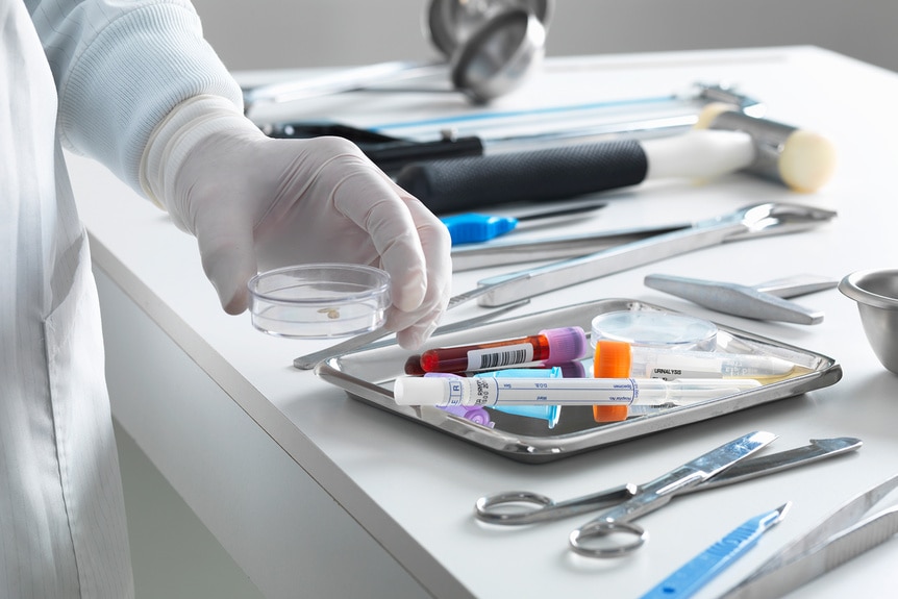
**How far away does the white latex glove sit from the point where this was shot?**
~27 inches

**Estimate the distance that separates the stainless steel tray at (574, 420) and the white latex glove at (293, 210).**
~6 inches

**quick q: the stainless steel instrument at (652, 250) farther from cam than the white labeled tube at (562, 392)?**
Yes

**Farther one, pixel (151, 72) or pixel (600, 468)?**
Pixel (151, 72)

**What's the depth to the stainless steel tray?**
~24 inches

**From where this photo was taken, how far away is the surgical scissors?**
~22 inches

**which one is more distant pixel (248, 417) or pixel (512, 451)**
Pixel (248, 417)

